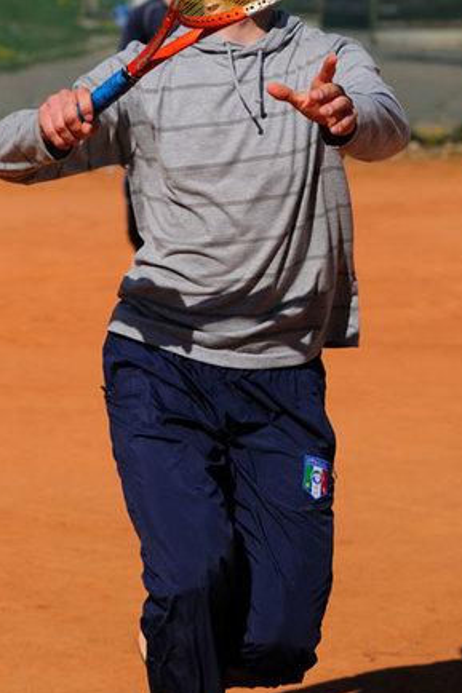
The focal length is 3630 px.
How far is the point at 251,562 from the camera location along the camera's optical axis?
26.7 ft

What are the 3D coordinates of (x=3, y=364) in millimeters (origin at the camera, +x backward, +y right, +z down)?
(-18622, -1162, 94)

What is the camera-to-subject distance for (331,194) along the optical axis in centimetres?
814

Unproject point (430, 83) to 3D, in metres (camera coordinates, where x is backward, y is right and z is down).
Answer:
(-37.49, 2.06, -2.72)

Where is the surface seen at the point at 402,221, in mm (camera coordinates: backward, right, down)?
(-27543, 1297, -952)

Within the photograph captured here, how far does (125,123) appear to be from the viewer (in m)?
8.15

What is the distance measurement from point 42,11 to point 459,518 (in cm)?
2457

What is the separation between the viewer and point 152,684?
7940 mm

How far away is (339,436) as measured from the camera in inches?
624

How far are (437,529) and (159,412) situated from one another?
5.17 meters

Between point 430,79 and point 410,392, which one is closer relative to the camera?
point 410,392

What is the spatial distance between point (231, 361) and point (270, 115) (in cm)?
56

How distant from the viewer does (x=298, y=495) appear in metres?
8.18

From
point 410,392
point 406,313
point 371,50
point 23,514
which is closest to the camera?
point 23,514

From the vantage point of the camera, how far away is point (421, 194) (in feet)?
100

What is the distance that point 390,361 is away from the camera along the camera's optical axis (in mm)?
18918

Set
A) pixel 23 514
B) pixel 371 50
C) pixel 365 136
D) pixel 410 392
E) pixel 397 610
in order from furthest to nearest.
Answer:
pixel 371 50 → pixel 410 392 → pixel 23 514 → pixel 397 610 → pixel 365 136

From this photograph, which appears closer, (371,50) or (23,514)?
(23,514)

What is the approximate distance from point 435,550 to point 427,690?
2.63m

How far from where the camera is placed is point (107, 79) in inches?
312

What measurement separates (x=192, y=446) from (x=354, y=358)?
36.3 ft

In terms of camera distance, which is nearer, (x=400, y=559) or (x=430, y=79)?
(x=400, y=559)

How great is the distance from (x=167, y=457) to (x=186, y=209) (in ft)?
1.80
